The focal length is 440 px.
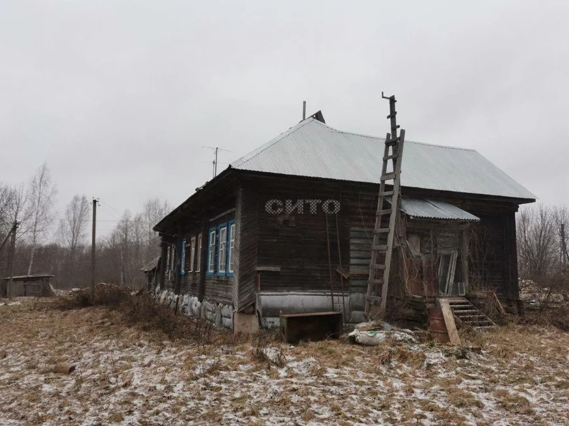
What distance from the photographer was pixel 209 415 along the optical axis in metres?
5.38

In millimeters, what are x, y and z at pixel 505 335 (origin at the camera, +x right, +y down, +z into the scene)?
(4930, 2735, 9735)

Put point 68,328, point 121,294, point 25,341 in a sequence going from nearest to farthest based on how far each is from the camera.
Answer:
point 25,341, point 68,328, point 121,294

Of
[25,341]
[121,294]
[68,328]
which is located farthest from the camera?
[121,294]

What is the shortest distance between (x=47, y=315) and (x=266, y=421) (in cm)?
1495

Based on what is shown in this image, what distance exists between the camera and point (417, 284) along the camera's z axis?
11939 millimetres

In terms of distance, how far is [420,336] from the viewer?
30.8ft

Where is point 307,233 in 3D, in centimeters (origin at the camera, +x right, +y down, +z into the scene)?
(65, 56, 1218)

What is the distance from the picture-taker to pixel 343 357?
7.79m

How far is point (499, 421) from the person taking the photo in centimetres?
503

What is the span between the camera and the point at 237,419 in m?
5.22

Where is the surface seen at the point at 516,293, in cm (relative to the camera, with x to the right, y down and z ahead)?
(792, 274, 1486)

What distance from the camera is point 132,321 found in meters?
12.4

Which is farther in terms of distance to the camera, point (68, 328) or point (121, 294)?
point (121, 294)

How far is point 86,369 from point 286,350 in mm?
3531

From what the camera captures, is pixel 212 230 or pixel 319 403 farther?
pixel 212 230

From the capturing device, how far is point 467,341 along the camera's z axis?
8.67m

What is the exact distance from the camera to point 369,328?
934 cm

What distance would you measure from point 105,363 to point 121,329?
11.8 feet

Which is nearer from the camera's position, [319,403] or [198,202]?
[319,403]

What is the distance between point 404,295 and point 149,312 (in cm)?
677

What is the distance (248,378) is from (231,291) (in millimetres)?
5522

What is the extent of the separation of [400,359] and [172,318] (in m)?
6.07
